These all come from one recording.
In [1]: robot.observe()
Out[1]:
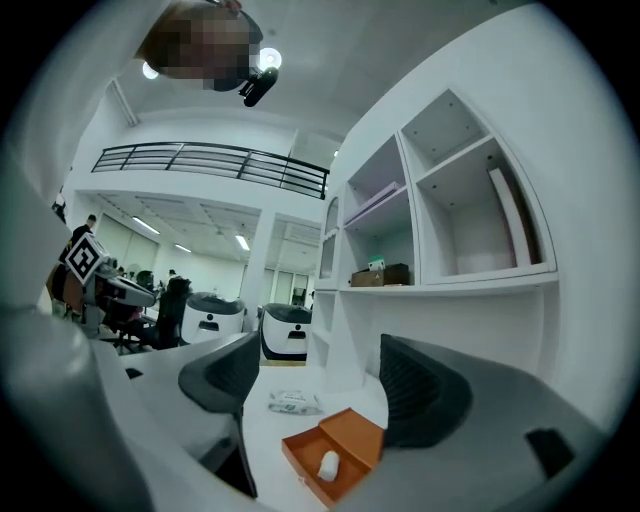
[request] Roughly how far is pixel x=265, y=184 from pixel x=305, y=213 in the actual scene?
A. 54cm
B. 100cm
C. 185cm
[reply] B
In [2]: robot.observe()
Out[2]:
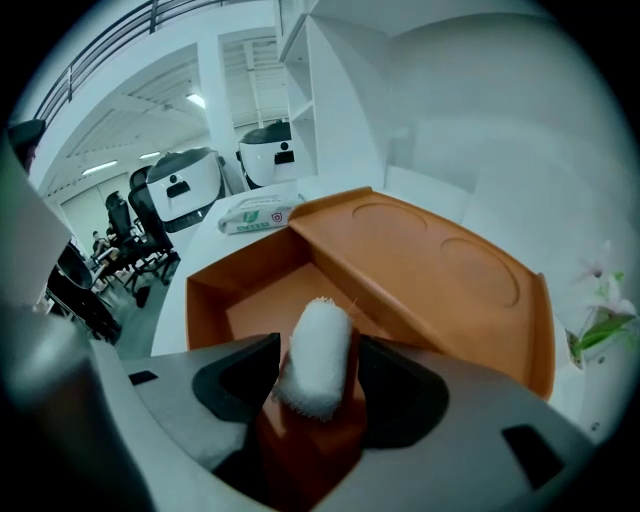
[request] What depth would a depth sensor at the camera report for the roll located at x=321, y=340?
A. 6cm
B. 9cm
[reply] B
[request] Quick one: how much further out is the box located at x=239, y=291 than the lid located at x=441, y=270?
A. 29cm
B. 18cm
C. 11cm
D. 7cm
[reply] D
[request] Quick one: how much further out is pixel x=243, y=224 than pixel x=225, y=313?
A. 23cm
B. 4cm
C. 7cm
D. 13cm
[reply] D
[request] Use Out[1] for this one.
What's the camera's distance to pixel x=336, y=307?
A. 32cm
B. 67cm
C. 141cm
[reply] B
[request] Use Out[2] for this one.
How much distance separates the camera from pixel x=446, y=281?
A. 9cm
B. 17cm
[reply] A
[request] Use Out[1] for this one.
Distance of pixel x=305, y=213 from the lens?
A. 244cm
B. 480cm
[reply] A
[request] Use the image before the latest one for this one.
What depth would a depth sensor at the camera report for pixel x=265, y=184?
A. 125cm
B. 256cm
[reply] B
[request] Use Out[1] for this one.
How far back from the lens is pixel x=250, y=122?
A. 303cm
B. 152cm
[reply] A
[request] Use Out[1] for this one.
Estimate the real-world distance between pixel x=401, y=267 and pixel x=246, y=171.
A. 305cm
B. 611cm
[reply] A
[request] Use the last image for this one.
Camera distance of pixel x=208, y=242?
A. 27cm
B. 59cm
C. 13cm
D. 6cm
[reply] A
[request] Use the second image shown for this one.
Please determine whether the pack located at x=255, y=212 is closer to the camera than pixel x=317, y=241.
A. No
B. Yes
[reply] A
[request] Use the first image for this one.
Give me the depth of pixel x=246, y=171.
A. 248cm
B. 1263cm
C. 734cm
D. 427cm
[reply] A
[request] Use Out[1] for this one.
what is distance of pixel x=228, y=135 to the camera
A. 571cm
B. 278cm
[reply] B
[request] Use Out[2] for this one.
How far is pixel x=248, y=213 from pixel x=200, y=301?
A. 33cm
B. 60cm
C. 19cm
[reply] C
